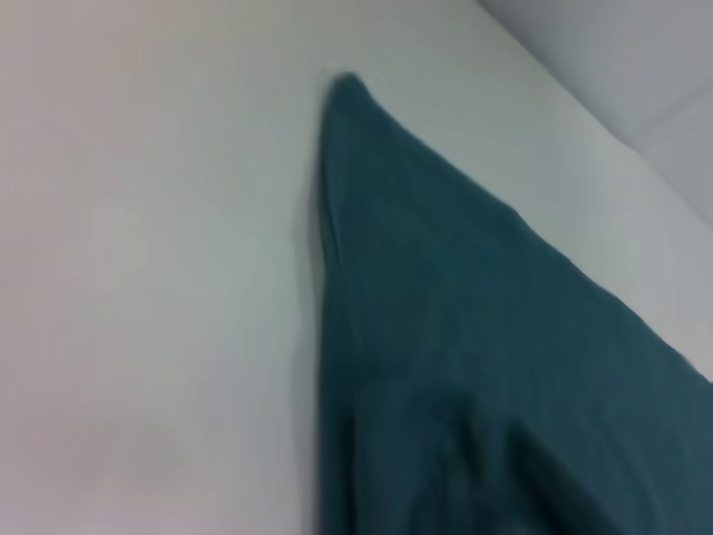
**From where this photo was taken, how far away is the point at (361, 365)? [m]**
0.318 m.

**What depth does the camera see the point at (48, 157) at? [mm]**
I'd say 266 mm.

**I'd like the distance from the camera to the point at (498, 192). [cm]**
Roughly 54.4 cm.

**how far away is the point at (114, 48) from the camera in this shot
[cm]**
32.8 cm or so.

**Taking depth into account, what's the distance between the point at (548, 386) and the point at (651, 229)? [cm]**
~42.9 cm

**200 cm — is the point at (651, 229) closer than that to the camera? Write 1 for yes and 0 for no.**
1

